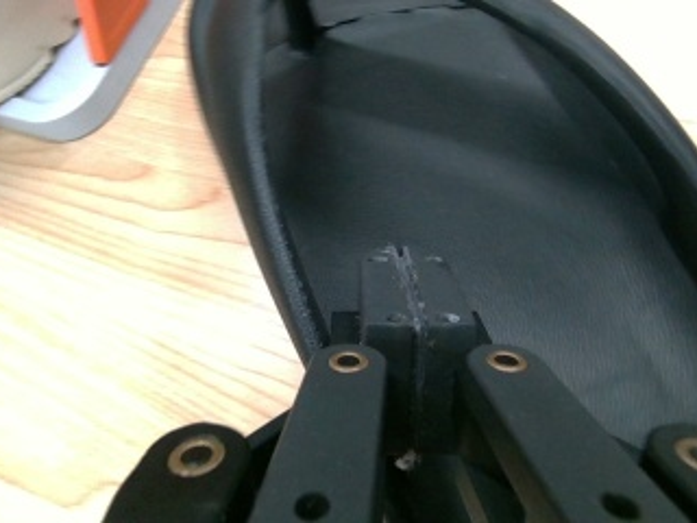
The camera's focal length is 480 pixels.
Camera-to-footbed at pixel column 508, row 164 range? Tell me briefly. About 15 cm from the camera.
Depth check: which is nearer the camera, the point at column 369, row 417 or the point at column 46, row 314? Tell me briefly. the point at column 369, row 417
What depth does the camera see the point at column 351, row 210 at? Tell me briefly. Roughly 16 cm from the viewpoint.
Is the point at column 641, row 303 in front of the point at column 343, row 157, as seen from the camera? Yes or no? Yes.
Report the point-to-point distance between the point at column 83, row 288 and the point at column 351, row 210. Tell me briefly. Approximately 10 cm.
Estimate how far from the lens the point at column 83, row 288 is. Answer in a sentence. The camera is 17 cm from the point at column 83, row 288.
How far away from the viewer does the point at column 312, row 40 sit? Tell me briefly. That's 18 cm.
